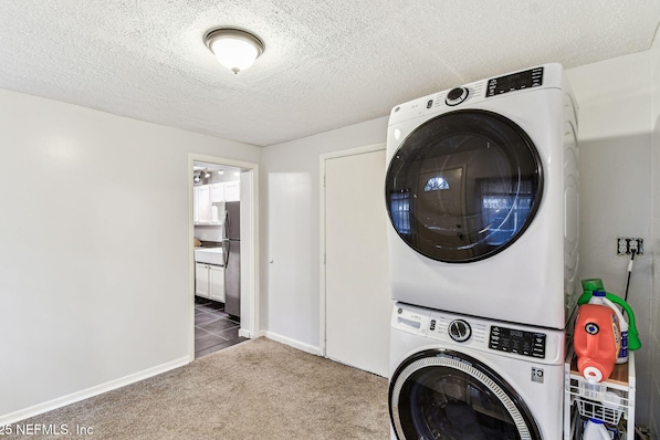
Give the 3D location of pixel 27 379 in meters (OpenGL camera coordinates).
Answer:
(-2.19, -1.15, -2.36)

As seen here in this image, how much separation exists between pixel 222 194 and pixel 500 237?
5142 mm

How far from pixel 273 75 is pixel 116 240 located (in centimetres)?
197

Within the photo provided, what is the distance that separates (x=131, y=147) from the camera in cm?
290

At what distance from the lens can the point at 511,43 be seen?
5.77 ft

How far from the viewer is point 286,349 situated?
3.59m

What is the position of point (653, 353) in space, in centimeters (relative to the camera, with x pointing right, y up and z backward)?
(167, -69, -174)

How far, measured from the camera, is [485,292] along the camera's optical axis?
1368 mm

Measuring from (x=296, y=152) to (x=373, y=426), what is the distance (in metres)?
2.67

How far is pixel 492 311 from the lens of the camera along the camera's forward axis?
4.47 feet

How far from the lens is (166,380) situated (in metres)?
2.89

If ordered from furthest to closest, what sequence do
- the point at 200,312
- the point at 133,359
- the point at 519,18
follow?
the point at 200,312
the point at 133,359
the point at 519,18

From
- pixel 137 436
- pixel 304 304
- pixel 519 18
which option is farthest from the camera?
pixel 304 304

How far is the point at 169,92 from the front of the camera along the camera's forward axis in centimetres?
234

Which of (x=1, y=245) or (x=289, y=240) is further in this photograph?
(x=289, y=240)

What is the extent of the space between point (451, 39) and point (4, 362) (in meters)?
3.53

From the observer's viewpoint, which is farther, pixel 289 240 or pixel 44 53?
pixel 289 240

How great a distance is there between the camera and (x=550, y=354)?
4.08ft

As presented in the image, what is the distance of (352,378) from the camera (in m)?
2.94

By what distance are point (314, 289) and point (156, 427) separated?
1.77m

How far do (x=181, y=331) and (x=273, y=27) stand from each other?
9.44 feet

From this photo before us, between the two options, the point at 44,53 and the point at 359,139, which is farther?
the point at 359,139

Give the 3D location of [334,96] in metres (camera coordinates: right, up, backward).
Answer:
(0.03, 0.93, -2.46)
